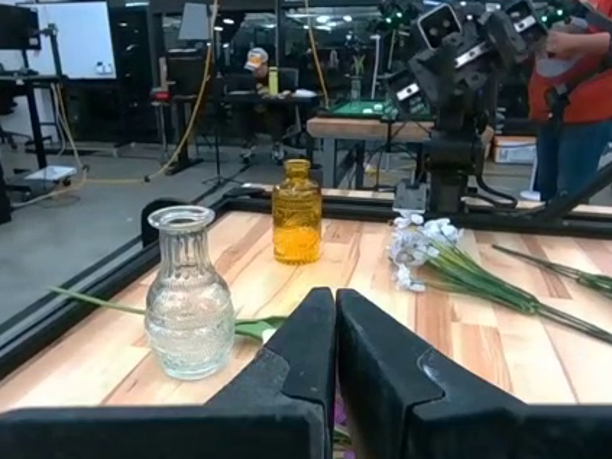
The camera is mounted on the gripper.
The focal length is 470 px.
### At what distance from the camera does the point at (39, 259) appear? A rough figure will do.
Around 2.9m.

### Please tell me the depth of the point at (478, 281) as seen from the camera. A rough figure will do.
I'd estimate 0.5m.

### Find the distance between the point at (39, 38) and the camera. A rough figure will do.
I'd say 3.9m.

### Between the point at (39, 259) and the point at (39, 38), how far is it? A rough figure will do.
The distance is about 2.2m.

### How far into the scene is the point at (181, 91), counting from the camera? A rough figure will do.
Maybe 4.3m.

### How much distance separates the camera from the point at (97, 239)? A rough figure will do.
The camera is 3.2m from the point at (97, 239).

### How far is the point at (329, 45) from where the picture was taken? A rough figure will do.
Maybe 4.4m.

